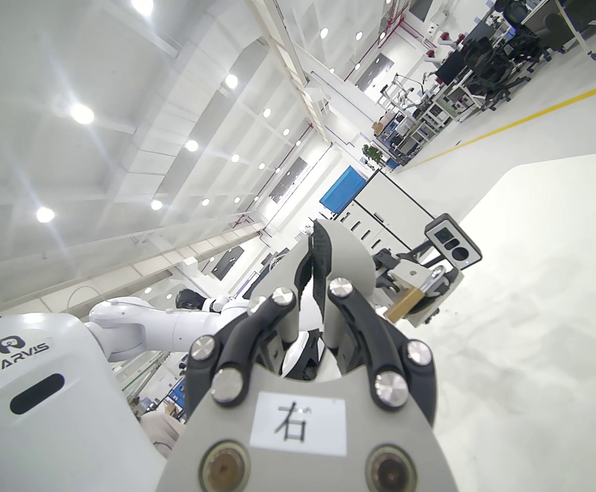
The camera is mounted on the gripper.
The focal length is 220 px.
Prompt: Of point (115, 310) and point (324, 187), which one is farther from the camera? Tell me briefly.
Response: Point (324, 187), I'd say.

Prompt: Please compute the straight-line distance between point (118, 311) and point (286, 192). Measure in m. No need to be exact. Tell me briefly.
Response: Roughly 6.0 metres.

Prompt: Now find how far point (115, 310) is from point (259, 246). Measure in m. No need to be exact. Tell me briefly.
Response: Estimated: 5.7 metres.

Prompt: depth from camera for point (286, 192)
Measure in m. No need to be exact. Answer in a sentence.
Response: It's about 6.3 metres away.

